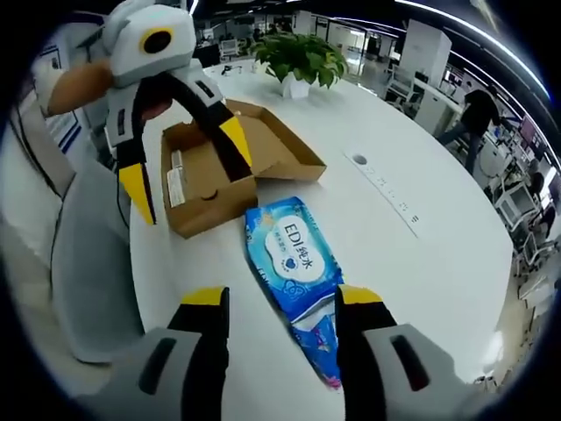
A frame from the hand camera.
Between pixel column 394, row 279 and pixel column 231, row 117, the one that comes first in depth is pixel column 231, row 117.
Pixel column 273, row 106 lies at roughly 63 cm from the camera.
Seen from the camera, pixel column 349, row 207 lies at a depth of 36 cm.
